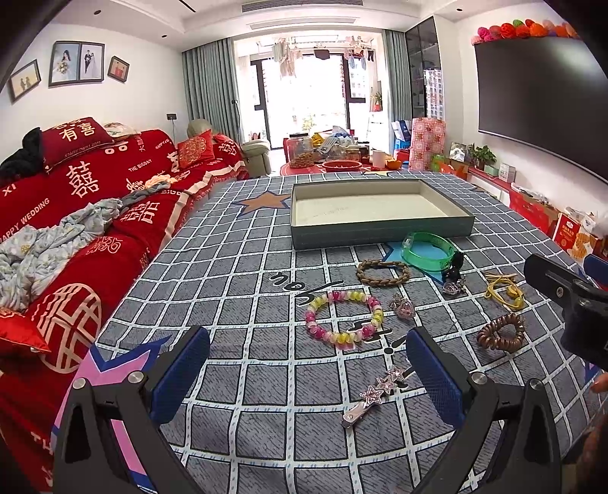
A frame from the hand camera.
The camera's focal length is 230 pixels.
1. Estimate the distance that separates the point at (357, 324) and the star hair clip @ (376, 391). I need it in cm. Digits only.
7.2
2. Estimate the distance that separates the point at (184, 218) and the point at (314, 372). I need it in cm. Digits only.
123.7
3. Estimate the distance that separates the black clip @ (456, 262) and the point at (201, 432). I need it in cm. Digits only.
29.4
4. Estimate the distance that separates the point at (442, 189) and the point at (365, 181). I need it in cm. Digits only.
23.4
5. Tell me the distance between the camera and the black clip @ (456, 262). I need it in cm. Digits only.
22.9
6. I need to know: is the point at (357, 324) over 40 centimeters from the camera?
No.
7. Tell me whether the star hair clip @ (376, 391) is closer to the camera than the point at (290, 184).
Yes.
